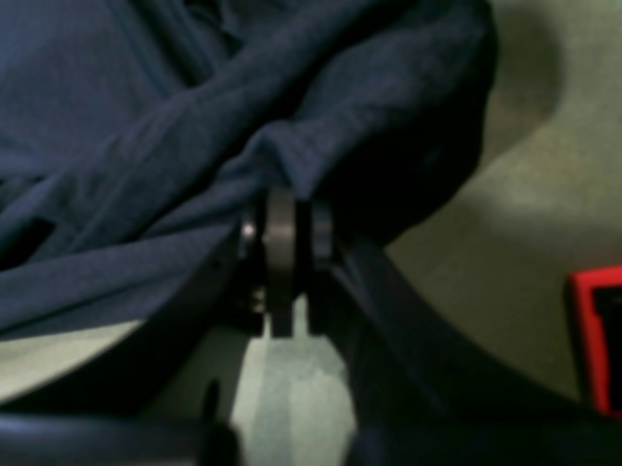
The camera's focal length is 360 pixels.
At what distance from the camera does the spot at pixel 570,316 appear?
12.0 centimeters.
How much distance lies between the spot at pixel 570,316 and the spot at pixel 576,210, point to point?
3.5 centimeters.
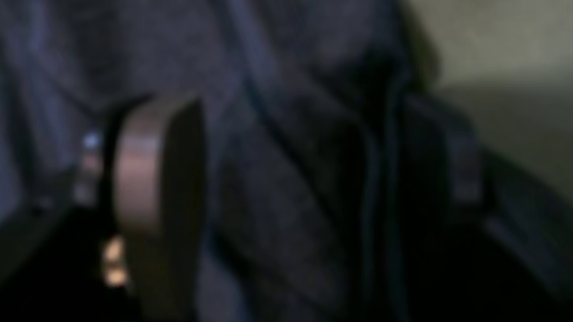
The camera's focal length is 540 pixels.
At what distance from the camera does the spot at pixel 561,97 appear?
10.6 centimeters.
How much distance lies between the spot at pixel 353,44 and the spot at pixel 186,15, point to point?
4.1 centimeters.
